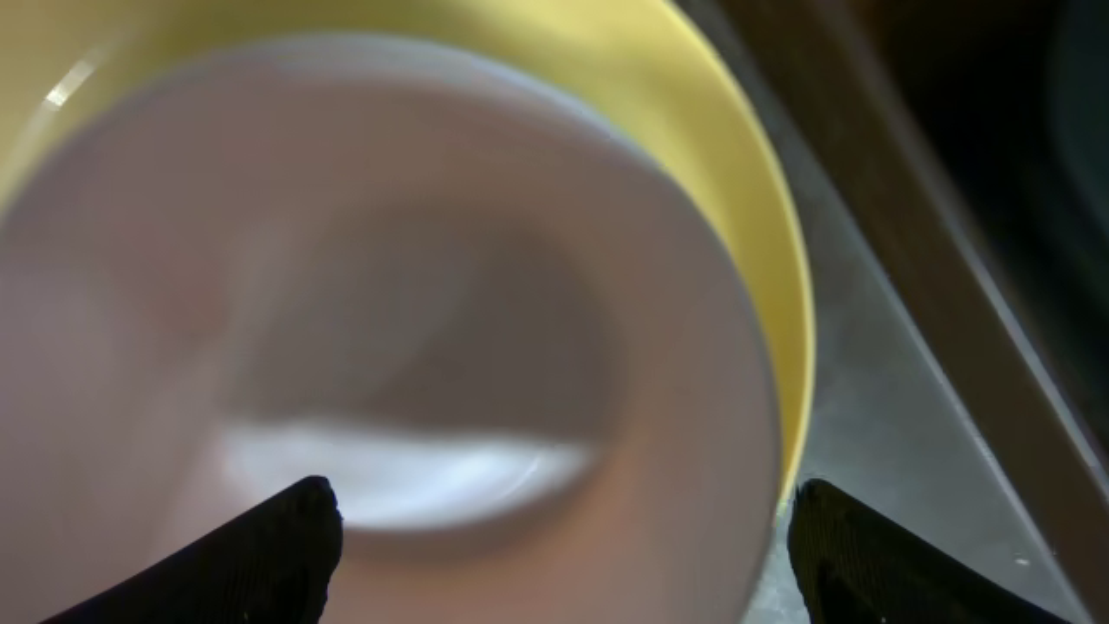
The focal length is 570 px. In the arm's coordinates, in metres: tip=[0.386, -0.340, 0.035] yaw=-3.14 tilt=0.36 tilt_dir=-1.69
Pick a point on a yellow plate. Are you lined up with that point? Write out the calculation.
Yellow plate: at (617, 51)
Spot straight below the gripper: (547, 439)
Error right in the image: about 0.014 m
Error up in the image: about 0.087 m
Image right, in the arm's axes = (cos(yaw), sin(yaw)) = (cos(-3.14), sin(-3.14)) = (-1.000, -0.002)
Image up, in the arm's axes = (-sin(yaw), cos(yaw)) = (0.002, -1.000)
Move = error right * image right + error up * image up = 0.014 * (-1.000, -0.002) + 0.087 * (0.002, -1.000) = (-0.014, -0.087) m
Goal = tip + move = (0.386, -0.340) + (-0.014, -0.087) = (0.372, -0.427) m
Distance to move = sqrt((-0.014)^2 + (-0.087)^2) = 0.088 m
Lined up (within 0.02 m)? 0.088 >= 0.02, so no
